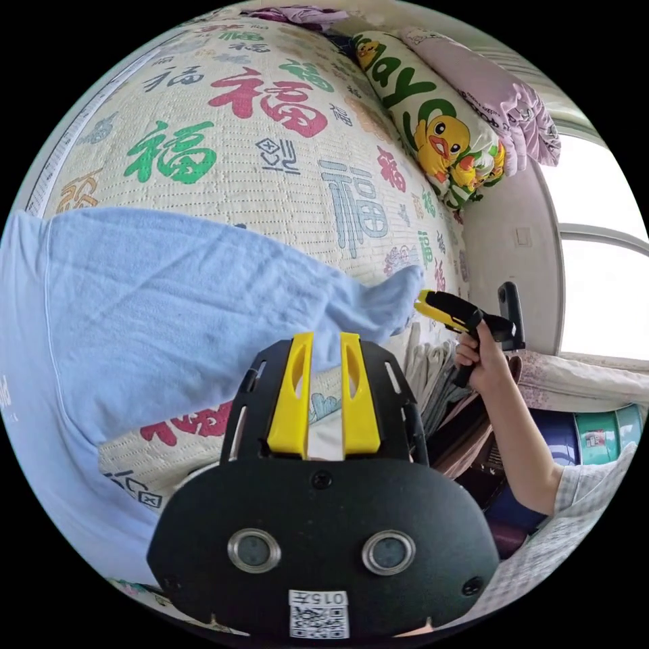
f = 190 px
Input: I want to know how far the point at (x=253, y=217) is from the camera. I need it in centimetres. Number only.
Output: 18.9
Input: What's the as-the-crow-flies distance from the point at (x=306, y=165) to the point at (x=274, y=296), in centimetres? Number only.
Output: 21.6
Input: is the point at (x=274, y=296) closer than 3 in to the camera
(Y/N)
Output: N
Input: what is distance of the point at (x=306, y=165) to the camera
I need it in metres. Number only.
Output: 0.225
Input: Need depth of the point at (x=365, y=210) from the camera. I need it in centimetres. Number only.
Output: 30.9
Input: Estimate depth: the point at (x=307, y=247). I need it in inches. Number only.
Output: 9.5
